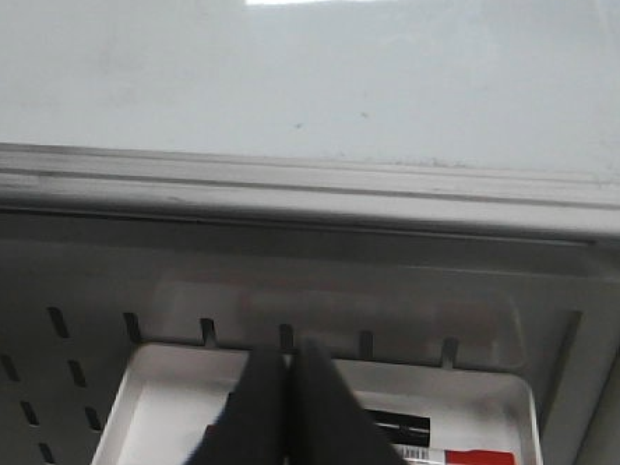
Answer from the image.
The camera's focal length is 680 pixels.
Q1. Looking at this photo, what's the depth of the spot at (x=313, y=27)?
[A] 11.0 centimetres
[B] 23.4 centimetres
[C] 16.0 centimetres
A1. [B] 23.4 centimetres

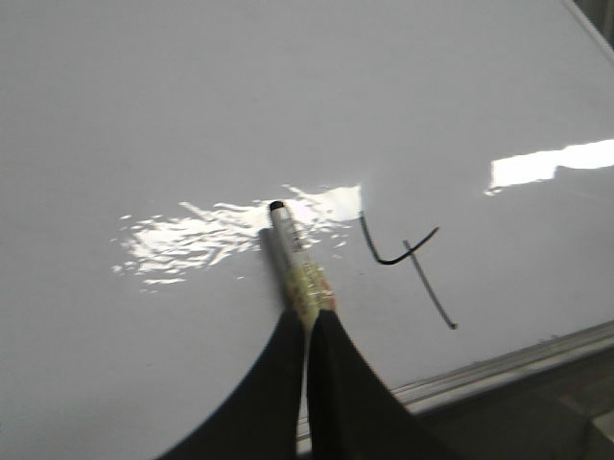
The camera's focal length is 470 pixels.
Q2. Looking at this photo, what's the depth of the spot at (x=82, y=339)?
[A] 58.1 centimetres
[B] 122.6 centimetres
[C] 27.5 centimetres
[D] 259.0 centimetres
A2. [C] 27.5 centimetres

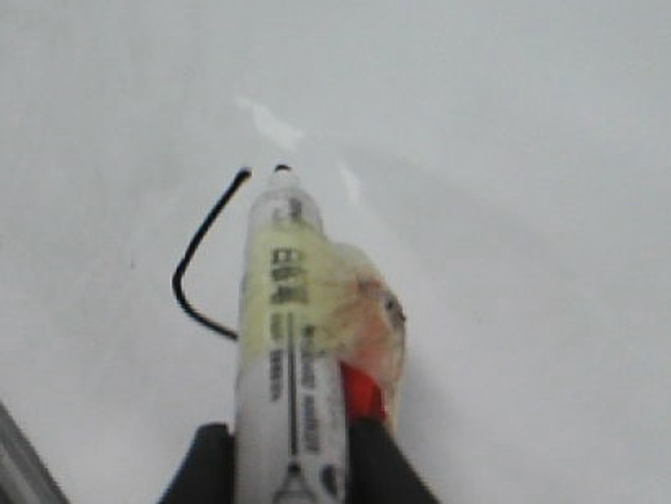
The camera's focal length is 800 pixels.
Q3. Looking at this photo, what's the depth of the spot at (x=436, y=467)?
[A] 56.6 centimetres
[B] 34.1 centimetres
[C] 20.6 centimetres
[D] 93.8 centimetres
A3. [C] 20.6 centimetres

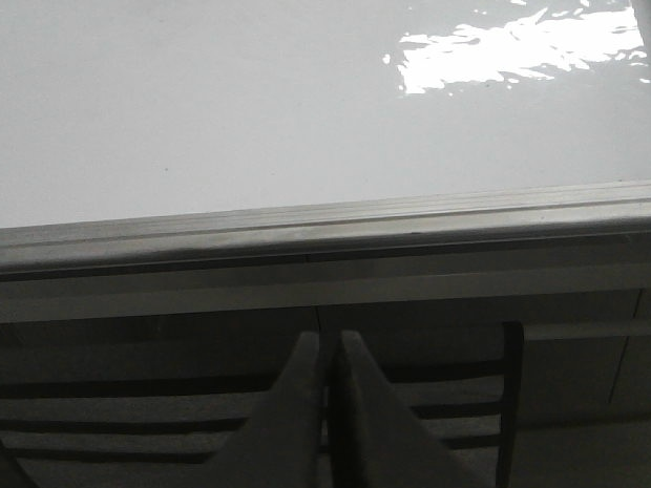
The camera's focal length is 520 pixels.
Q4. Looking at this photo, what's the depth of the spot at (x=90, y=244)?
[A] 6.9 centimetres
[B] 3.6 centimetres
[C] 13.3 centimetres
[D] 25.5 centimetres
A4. [D] 25.5 centimetres

